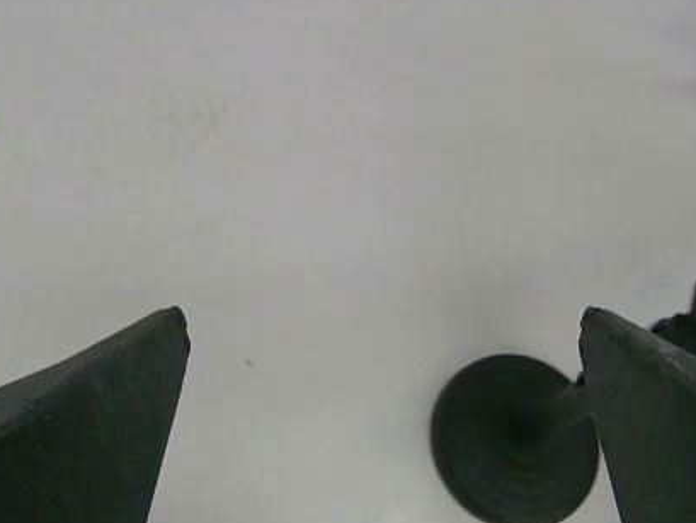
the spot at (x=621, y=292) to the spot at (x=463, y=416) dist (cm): 16.5
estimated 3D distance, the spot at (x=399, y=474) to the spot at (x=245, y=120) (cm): 29.1
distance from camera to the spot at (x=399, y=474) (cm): 42.4
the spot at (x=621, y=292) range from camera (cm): 49.2
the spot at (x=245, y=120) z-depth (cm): 53.1
